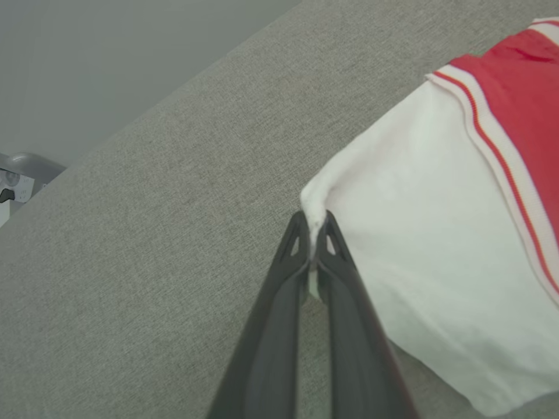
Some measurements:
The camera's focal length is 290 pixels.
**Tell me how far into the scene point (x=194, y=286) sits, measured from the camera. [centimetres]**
approx. 17.1cm

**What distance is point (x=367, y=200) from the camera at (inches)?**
approx. 5.4in

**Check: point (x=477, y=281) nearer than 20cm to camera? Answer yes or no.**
yes

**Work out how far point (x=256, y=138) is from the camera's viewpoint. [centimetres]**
approx. 19.0cm

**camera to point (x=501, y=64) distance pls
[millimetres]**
approx. 144mm

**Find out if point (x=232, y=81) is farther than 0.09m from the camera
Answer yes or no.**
yes

